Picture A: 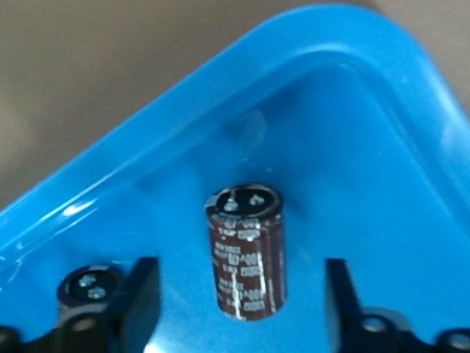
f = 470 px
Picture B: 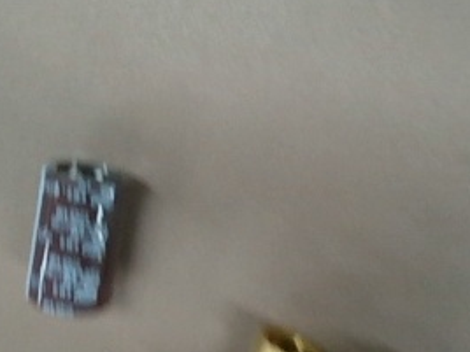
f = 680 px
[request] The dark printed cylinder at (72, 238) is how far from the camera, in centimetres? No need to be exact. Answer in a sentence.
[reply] The range from the camera to the dark printed cylinder at (72, 238) is 22 centimeters.
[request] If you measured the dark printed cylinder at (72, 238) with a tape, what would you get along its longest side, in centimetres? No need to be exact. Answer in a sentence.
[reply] Physically, the dark printed cylinder at (72, 238) is about 5 centimeters in length.
